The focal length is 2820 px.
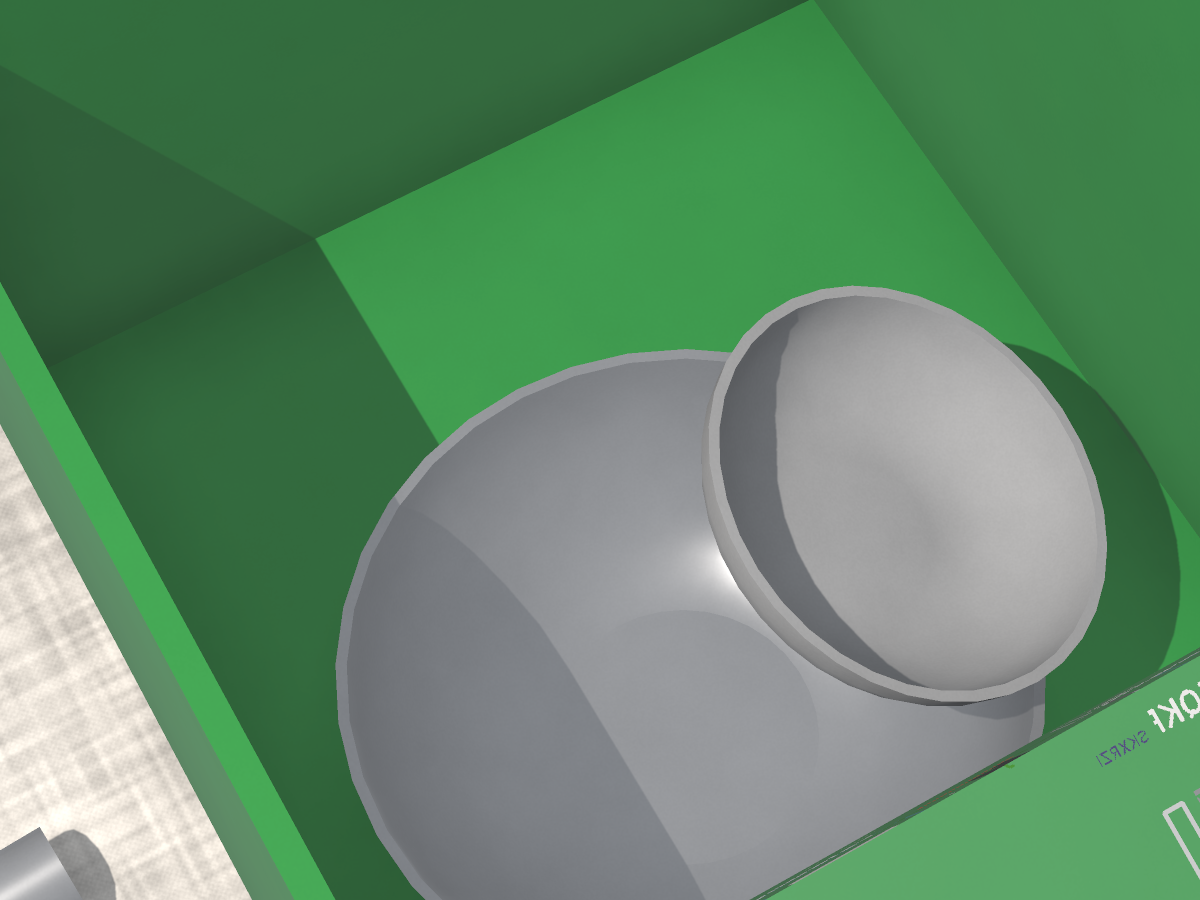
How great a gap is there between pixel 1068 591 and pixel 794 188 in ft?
0.63

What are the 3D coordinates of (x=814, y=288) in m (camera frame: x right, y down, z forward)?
(0.066, -0.050, 0.870)

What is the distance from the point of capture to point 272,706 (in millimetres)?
812

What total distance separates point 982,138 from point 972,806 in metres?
0.25

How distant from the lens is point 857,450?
30.19 inches

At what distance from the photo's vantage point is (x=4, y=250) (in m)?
0.79

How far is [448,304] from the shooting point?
2.847ft

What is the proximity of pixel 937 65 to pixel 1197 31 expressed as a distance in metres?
0.16

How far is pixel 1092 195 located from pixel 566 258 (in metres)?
0.17

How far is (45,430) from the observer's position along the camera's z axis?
609 mm

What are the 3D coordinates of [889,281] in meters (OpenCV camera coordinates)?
(0.089, -0.052, 0.871)

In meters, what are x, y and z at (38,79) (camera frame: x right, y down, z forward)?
(-0.146, -0.097, 0.735)

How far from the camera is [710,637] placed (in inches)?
32.15

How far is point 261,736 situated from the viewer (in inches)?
31.81

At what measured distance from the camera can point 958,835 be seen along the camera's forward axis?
66.8 cm

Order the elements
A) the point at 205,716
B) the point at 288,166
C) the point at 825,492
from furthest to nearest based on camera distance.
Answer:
the point at 288,166
the point at 825,492
the point at 205,716

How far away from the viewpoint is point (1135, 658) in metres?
0.82

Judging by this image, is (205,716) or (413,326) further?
(413,326)

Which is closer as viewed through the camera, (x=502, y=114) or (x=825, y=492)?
(x=825, y=492)

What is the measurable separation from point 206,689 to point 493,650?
0.23 metres

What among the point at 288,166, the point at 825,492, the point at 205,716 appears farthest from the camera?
the point at 288,166

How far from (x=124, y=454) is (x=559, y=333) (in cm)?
13.6

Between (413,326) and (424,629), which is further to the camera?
(413,326)
